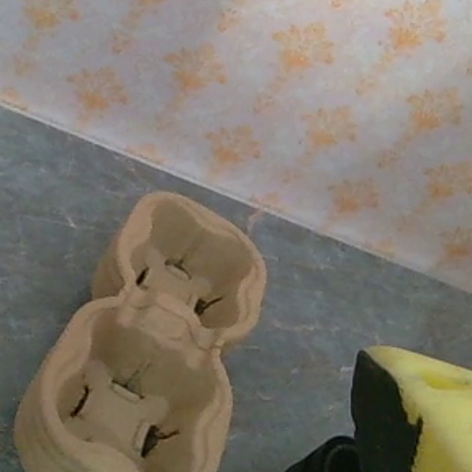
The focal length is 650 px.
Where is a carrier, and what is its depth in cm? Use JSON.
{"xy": [145, 376], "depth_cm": 39.1}
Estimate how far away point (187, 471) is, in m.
0.335
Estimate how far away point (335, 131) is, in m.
0.614
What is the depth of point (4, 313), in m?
0.445
